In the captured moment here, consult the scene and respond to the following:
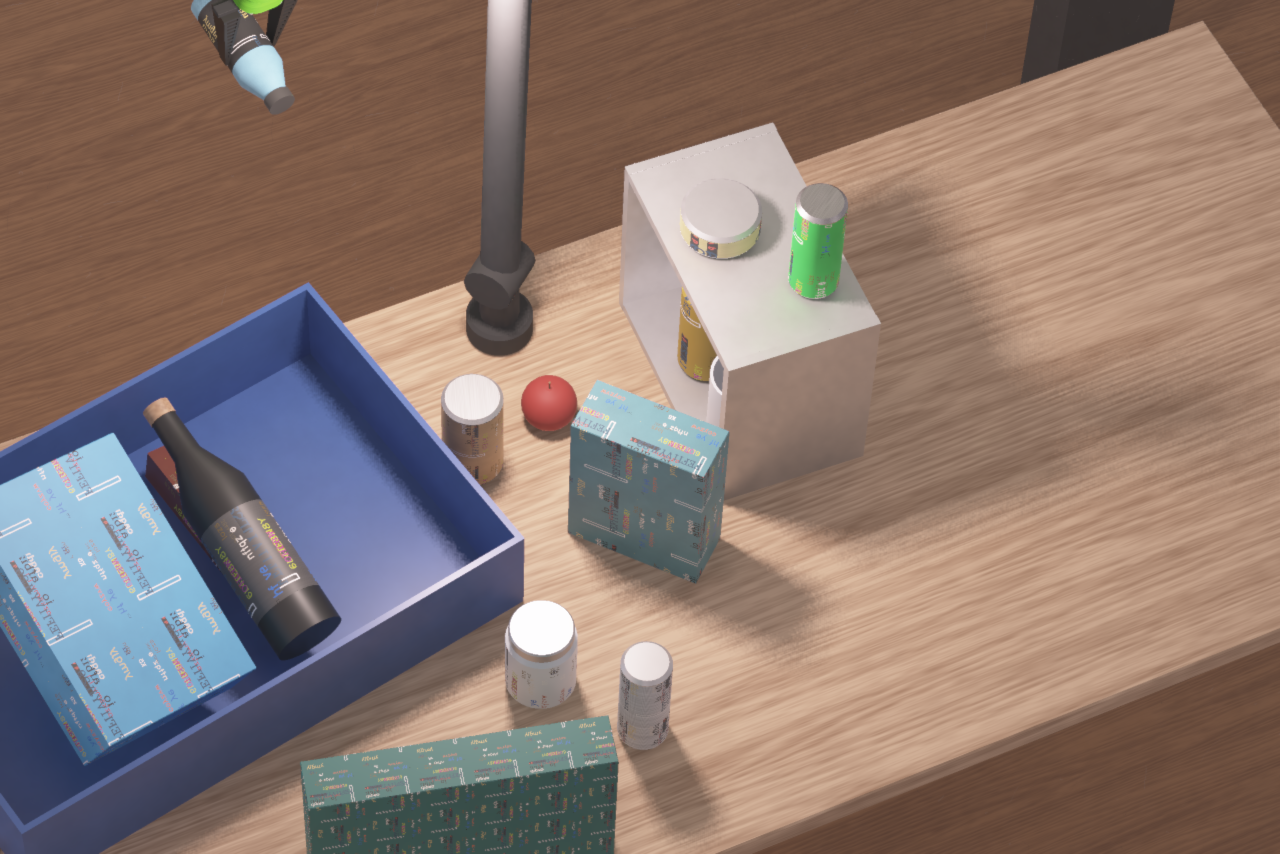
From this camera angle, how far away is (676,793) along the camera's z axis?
4181mm

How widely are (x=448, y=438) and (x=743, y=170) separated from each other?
16.60 inches

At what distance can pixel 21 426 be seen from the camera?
5381 millimetres

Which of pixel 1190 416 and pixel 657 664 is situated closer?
pixel 657 664

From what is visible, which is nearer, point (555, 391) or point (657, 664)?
point (657, 664)

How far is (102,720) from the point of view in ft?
13.237

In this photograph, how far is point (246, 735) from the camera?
13.573ft

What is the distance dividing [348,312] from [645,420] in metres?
1.371

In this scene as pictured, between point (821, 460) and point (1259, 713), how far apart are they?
40.84 inches

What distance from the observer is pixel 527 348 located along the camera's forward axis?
4.494 meters

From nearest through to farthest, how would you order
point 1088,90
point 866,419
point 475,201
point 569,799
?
1. point 569,799
2. point 866,419
3. point 1088,90
4. point 475,201

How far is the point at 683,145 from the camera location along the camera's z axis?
568.5 centimetres

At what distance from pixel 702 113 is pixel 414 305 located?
1.279m

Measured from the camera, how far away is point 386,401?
14.244 ft

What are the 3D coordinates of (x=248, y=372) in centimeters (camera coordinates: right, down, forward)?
(-42.3, -5.9, 442.6)

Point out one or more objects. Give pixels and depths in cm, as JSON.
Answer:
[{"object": "bottle", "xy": [251, 58], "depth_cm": 428.9}, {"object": "can", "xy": [474, 424], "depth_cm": 429.0}]

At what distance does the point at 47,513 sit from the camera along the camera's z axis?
13.447 feet

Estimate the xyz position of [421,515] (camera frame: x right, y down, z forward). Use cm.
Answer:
(-23.2, 9.4, 436.1)
